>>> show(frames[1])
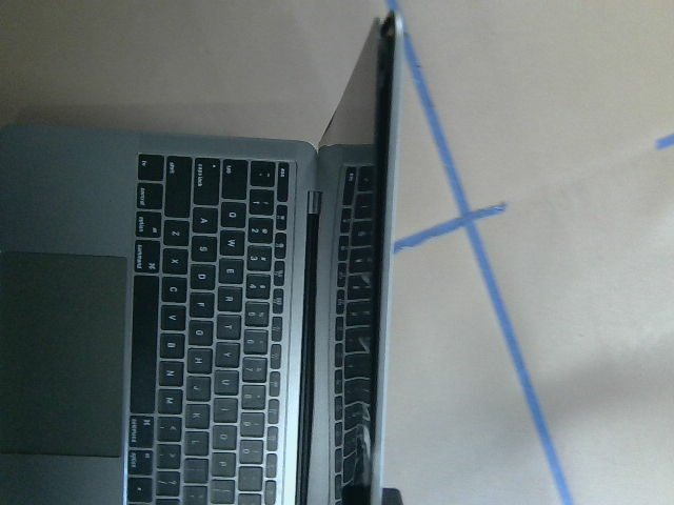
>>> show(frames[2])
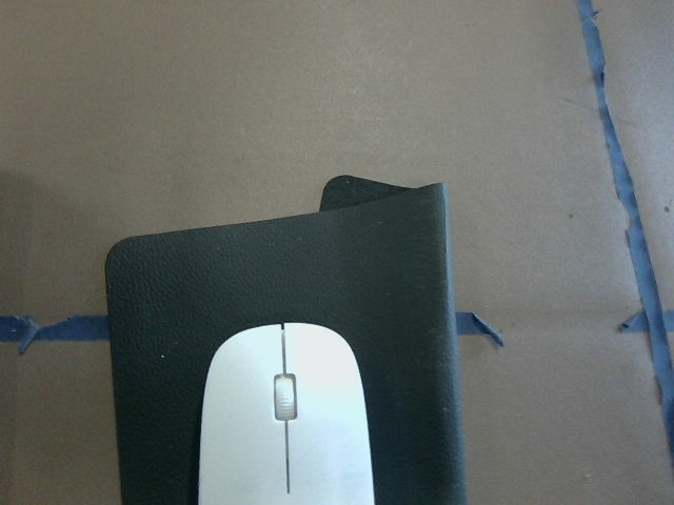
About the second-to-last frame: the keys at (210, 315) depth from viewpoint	32.2 cm
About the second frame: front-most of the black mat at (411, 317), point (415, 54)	The black mat at (411, 317)
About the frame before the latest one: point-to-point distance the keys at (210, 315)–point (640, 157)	41.6 cm
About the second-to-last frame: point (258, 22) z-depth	38.8 cm
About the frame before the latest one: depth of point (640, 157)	46.0 cm
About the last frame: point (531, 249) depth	23.2 cm
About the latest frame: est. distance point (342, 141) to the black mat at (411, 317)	9.2 cm
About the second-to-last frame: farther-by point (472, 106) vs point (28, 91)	7.4 cm
